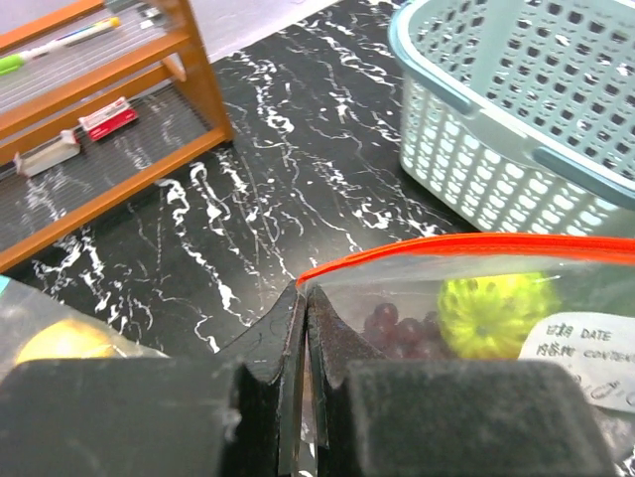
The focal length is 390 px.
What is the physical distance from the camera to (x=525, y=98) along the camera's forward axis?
456mm

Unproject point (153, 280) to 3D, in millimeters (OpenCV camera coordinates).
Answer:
(-174, 44, 429)

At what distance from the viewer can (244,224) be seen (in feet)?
1.497

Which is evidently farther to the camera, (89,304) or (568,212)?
(89,304)

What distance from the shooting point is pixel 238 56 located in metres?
0.607

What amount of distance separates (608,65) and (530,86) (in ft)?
0.257

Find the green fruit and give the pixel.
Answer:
[493,313]

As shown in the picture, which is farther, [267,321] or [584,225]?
[584,225]

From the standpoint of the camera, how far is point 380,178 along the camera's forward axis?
474mm

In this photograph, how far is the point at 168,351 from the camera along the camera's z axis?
1.280 ft

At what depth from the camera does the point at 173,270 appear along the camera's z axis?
0.433 m

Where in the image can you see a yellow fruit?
(60, 343)

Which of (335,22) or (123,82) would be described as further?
(335,22)

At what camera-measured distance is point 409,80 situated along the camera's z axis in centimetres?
35.6

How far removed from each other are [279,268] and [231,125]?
198 mm

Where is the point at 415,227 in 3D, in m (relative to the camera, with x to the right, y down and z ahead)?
(0.118, -0.016, 0.438)

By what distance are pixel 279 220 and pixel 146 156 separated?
211 mm

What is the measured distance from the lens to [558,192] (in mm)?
296

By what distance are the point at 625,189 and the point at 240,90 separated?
48.0cm
